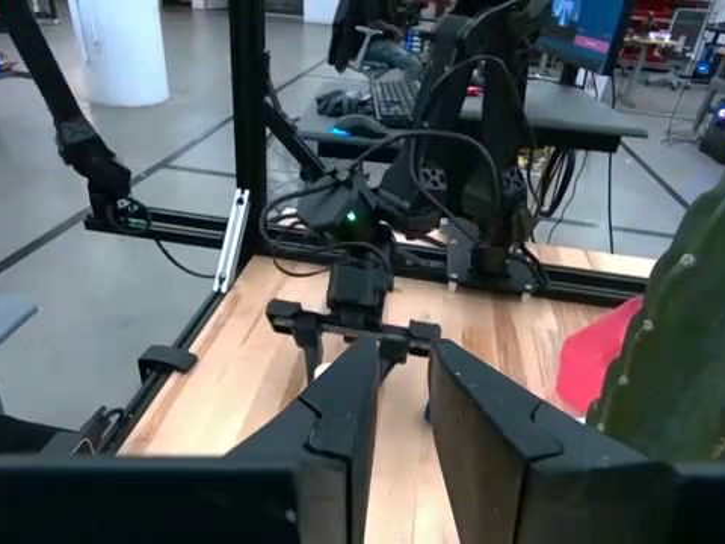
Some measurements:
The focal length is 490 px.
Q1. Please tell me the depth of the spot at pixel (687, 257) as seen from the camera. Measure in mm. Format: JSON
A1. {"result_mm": 199}

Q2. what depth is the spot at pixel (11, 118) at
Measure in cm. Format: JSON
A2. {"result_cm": 411.0}

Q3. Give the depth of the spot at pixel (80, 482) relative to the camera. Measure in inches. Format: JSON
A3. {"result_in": 1.4}

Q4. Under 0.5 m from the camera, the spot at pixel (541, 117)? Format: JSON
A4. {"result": false}

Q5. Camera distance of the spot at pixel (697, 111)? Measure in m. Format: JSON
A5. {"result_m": 4.963}

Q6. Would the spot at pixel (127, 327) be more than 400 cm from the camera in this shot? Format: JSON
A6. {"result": false}

